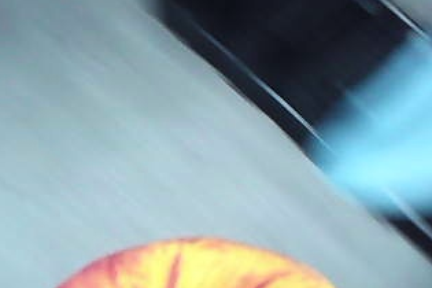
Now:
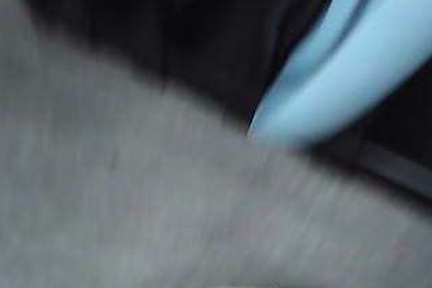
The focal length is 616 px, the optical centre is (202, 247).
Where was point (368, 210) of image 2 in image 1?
[399, 248]
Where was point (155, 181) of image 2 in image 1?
[232, 178]
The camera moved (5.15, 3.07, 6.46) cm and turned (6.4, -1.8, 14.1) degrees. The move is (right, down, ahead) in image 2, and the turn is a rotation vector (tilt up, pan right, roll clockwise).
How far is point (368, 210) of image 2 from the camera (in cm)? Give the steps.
Same point in image 1: (399, 248)
Lens distortion: small
Corrected for the turn = (399, 248) rotated by (-6.4, 1.8, -14.1) degrees = (423, 266)
Disparity in y = 266 − 210 = 56 px
Pixels from centre = 266 − 247 = 19 px
Depth = (focal length × move down − pixels from centre × move ahead) ÷ disparity = (616 × 3.07 − 19 × 6.46) ÷ 56 = (1891.12 − 122.74) ÷ 56 = 1768.38 ÷ 56 = 31.6 cm
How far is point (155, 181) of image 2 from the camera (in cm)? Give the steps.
Same point in image 1: (232, 178)
Lens distortion: small
Corrected for the turn = (232, 178) rotated by (-6.4, 1.8, -14.1) degrees = (242, 239)
Disparity in x = 242 − 155 = 87 px
Pixels from centre = 242 − 202 = 40 px
Depth = (focal length × move right − pixels from centre × move ahead) ÷ disparity = (616 × 5.15 − 40 × 6.46) ÷ 87 = (3172.4 − 258.4) ÷ 87 = 2914 ÷ 87 = 33.5 cm
